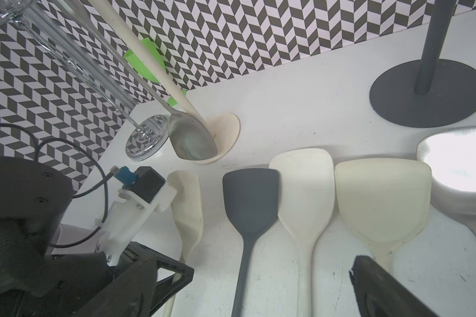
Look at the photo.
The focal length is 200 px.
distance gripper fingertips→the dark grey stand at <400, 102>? About 34.3 cm
